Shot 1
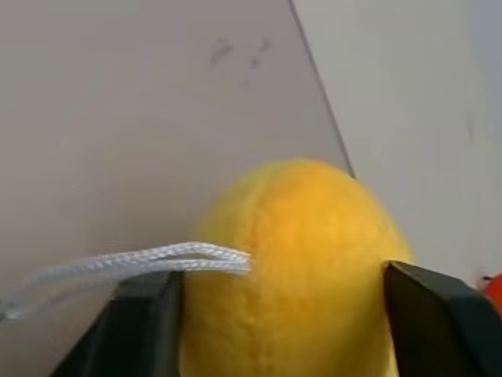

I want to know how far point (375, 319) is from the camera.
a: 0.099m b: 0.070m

a

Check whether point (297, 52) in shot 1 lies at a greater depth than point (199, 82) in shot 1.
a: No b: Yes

b

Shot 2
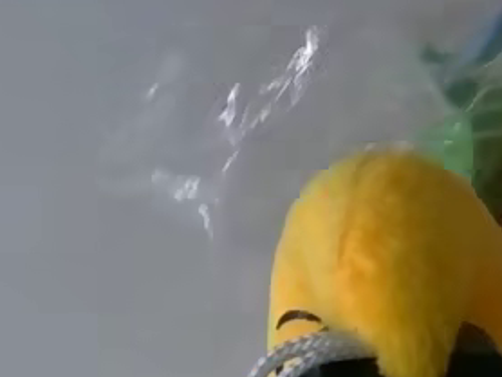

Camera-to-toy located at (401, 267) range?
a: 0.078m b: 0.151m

a

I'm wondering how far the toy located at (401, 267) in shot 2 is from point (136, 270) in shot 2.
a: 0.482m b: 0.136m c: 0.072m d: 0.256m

a

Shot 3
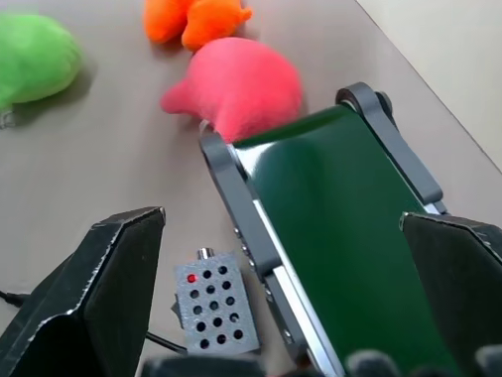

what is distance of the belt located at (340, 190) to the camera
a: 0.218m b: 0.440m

a

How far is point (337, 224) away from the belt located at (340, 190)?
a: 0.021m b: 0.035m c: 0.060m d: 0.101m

a

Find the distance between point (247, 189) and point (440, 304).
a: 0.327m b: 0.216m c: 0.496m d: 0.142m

d

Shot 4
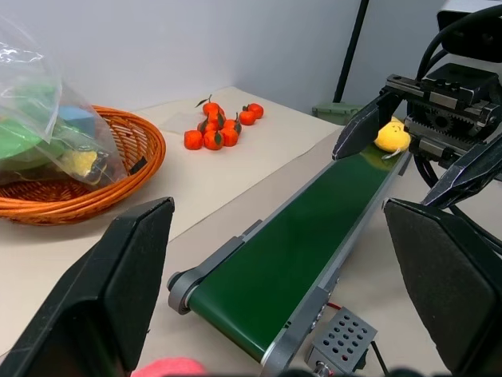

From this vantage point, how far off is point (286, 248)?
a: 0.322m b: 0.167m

a

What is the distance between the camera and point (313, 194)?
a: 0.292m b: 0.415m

b

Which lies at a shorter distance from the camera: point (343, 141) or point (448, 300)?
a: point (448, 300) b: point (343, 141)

a

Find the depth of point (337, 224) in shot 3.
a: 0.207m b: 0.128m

a

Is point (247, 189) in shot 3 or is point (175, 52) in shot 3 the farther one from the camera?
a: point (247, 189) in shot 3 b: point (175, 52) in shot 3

b

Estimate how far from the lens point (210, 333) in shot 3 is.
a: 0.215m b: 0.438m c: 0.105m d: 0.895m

a

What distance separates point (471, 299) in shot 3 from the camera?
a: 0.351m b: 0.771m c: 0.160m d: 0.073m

d

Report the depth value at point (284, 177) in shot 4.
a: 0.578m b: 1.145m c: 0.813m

a

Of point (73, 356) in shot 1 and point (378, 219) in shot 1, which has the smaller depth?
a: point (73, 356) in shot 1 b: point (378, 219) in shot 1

a

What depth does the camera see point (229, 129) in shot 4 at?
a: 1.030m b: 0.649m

b

